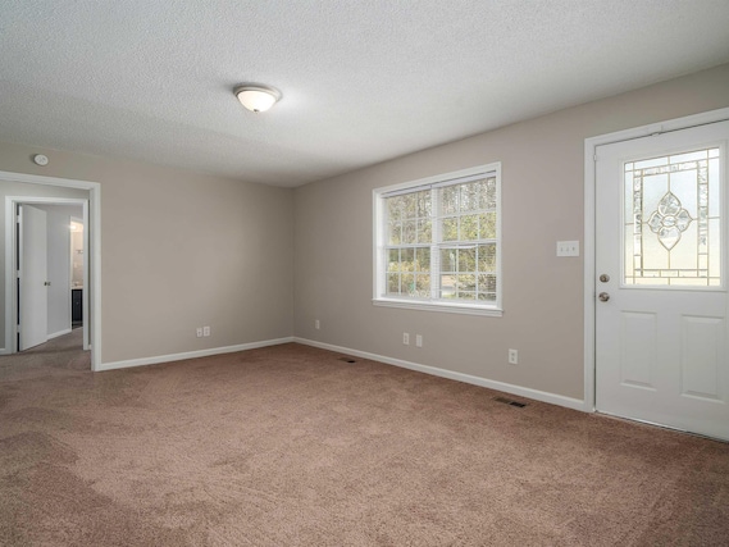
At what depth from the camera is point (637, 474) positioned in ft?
7.03

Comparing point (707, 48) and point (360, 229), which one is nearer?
point (707, 48)

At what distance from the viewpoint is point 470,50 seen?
94.0 inches

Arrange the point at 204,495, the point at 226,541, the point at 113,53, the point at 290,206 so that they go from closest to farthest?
the point at 226,541 → the point at 204,495 → the point at 113,53 → the point at 290,206

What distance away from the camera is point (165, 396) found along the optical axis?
3706 mm

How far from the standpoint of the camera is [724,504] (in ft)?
6.07

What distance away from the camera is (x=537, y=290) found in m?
3.42

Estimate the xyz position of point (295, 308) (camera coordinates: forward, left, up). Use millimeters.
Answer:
(6395, 1091, -548)

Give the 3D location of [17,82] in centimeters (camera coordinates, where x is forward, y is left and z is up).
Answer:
(286, 240, 132)

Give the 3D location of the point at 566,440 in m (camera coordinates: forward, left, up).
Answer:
(2.60, -1.35, -1.11)

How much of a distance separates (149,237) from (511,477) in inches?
188

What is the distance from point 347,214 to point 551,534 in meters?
4.31

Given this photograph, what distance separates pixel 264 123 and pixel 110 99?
1158 millimetres

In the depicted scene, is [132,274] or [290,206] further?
[290,206]

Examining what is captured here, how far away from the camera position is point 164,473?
7.52ft

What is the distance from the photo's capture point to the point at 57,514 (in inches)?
75.6

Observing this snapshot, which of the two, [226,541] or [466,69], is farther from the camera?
[466,69]

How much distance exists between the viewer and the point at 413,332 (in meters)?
4.54

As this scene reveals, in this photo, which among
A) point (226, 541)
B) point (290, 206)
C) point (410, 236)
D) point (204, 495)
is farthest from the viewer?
point (290, 206)

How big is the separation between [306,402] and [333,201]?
3.05 meters

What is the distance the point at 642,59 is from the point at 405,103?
160 cm

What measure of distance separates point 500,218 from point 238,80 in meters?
2.47

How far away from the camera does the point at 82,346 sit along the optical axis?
617cm
